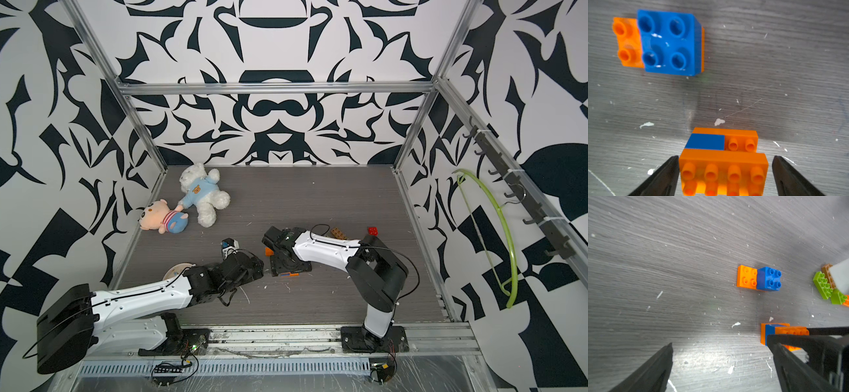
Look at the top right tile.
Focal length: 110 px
**how far sideways is the orange brick located at (633,42) from the tool tip
Measure in centimeters. Leave out the unit. Positive means right.**
-7.0

**As the gripper's camera sees it, which way, up or down, to aim at the orange brick located at (633,42)?**
up

